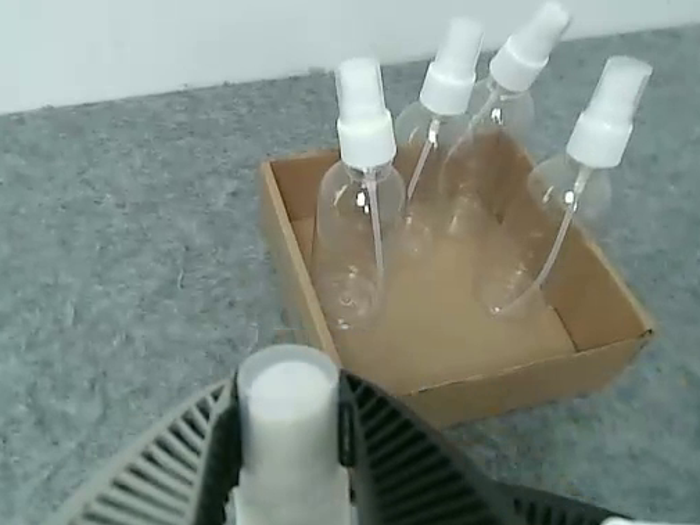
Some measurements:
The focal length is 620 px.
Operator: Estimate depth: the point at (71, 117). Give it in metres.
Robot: 0.373
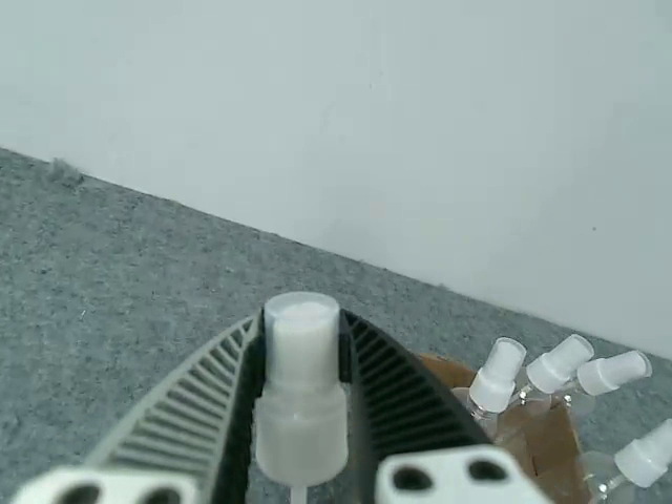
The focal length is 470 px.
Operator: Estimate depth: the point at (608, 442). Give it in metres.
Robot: 0.422
